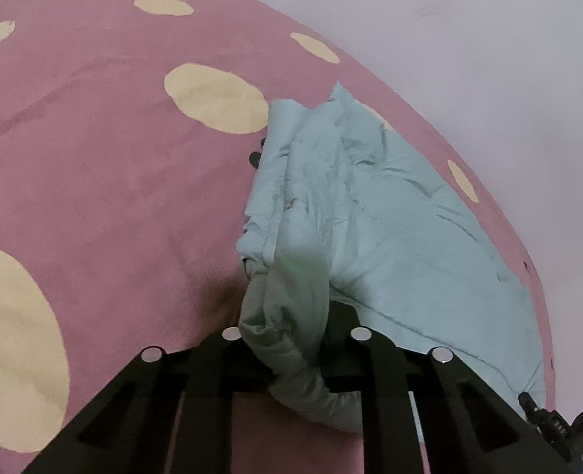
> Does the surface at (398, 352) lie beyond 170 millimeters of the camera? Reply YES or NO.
NO
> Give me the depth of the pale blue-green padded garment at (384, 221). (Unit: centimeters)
About 20.4 centimeters from the camera.
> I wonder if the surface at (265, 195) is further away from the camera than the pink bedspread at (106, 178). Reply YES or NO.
YES
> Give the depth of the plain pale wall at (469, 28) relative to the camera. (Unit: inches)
About 12.7 inches from the camera.
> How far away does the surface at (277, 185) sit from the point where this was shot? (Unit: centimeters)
Somewhere near 15.9 centimeters.
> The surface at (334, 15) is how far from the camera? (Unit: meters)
Maybe 0.425 meters.
